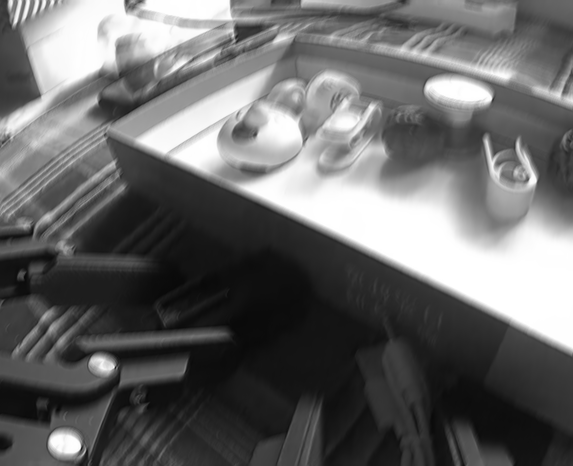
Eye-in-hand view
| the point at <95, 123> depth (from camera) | 32.0 centimeters |
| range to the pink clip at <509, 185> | 16.0 centimeters |
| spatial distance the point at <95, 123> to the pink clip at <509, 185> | 30.0 centimeters |
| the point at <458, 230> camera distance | 16.9 centimeters |
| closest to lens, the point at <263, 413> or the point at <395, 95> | The point at <263, 413> |
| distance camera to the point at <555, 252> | 15.1 centimeters |
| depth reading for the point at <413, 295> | 11.2 centimeters |
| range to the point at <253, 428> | 12.3 centimeters |
